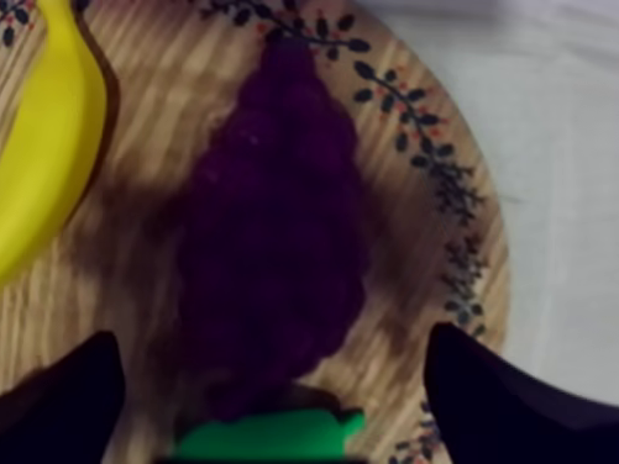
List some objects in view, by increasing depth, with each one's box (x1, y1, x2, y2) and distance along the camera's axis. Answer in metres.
purple grape bunch: [178, 39, 368, 420], 0.142 m
green toy vegetable: [174, 410, 364, 462], 0.173 m

